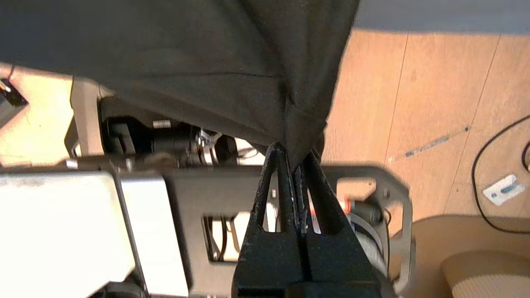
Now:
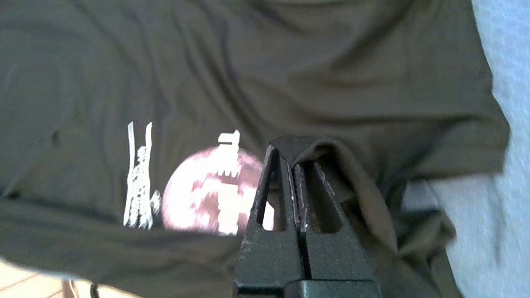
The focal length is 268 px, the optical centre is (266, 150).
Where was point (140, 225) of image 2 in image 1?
out of view
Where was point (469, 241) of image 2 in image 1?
out of view
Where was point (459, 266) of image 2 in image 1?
out of view
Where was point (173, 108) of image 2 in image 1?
out of view
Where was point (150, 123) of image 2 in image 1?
out of view
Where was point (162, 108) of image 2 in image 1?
out of view
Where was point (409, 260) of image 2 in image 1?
out of view
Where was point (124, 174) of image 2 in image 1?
out of view
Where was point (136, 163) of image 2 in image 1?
out of view
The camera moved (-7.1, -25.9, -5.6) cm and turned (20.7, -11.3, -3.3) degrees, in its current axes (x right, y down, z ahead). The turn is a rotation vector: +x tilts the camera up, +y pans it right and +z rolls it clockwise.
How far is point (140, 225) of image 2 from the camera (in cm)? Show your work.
Same point in image 1: out of view, so can't triangulate
Depth ~ 26.9 cm
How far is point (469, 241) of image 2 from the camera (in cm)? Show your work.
Same point in image 1: out of view, so can't triangulate
Depth ~ 18.9 cm
